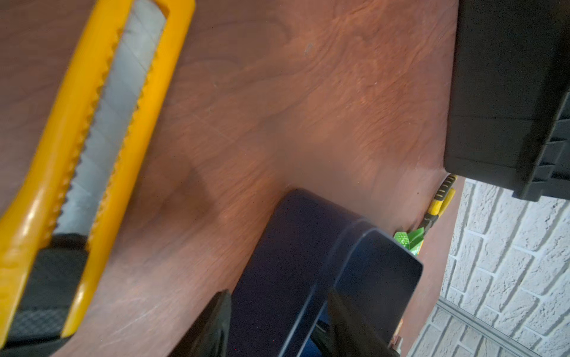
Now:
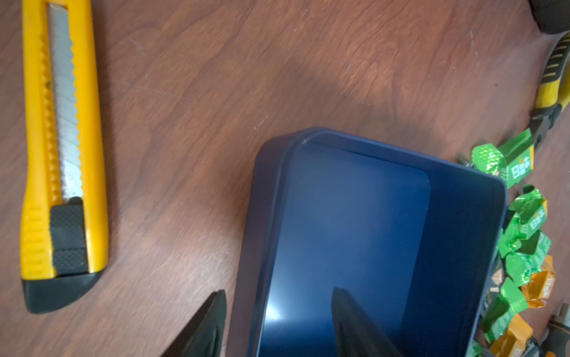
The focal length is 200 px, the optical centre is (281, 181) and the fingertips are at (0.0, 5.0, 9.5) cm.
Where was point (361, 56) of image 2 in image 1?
[366, 152]
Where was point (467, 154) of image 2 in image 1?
[392, 234]
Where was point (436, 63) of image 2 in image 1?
[399, 170]
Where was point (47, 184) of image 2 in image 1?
[45, 217]
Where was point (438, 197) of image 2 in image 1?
[385, 267]
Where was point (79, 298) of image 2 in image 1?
out of view
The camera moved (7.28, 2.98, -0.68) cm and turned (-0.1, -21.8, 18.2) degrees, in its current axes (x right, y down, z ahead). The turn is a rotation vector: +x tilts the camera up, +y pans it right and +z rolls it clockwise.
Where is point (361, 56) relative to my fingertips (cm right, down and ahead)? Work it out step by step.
Same point in image 1: (366, 152)
Lens distortion: small
With the camera's turn undone = (366, 152) rotated by (0.1, 21.8, -18.2) degrees = (459, 97)
Disparity in x = 459 - 361 = 98 px
Pixels from centre = 459 - 281 = 178 px
Depth = (focal length × move right - pixels from centre × move ahead) / disparity = (200 × 7.28 - 178 × (-0.68)) / 98 = (1456 - (-121.04)) / 98 = 1577.04 / 98 = 16.1 cm
Right of the camera ≈ 6.5 cm
Down from the camera ≈ -9.4 cm
Offset = (right, down, depth) - fingertips = (6.5, -9.4, 16.1) - (0.0, 5.0, 9.5) = (6.5, -14.4, 6.6) cm
Would the fingertips close on that exact spot? no
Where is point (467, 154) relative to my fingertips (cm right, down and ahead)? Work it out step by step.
Same point in image 1: (392, 234)
Lens distortion: small
With the camera's turn undone = (392, 234) rotated by (0.1, 21.8, -18.2) degrees = (544, 187)
Disparity in x = 544 - 467 = 77 px
Pixels from centre = 544 - 281 = 263 px
Depth = (focal length × move right - pixels from centre × move ahead) / disparity = (200 × 7.28 - 263 × (-0.68)) / 77 = (1456 - (-178.84)) / 77 = 1634.84 / 77 = 21.2 cm
Right of the camera = (x - centre x) × depth / focal length = (467 - 281) × 21.2 / 200 = 19.7 cm
Down from the camera = (y - centre y) × depth / focal length = (154 - 181) × 21.2 / 200 = -2.9 cm
Offset = (right, down, depth) - fingertips = (19.7, -2.9, 21.2) - (0.0, 5.0, 9.5) = (19.7, -7.9, 11.7) cm
Would the fingertips close on that exact spot? no
